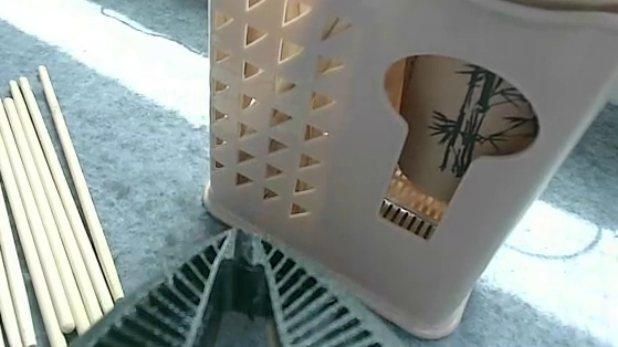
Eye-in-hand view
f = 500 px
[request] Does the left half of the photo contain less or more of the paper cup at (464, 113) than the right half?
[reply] less
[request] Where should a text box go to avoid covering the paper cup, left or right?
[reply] left
